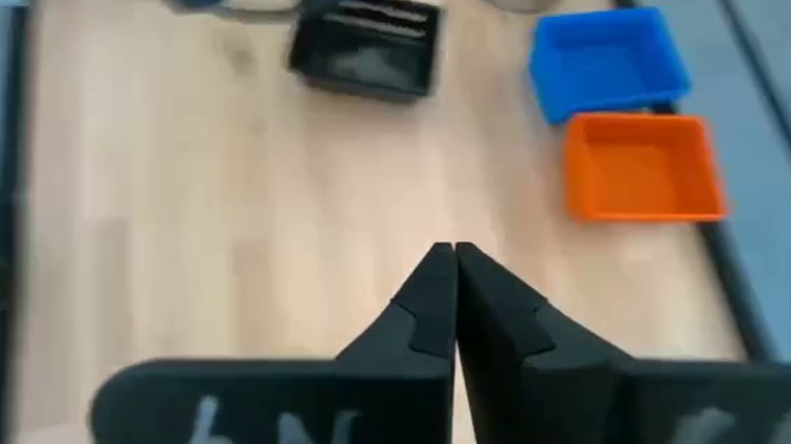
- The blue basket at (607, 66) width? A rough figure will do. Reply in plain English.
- Around 167 mm across.
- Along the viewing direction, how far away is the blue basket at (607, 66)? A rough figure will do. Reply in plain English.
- Close to 575 mm.
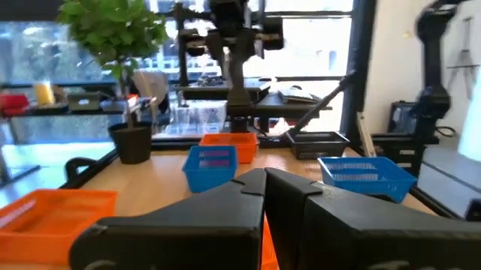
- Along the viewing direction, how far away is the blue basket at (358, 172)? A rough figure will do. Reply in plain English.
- Close to 560 mm.
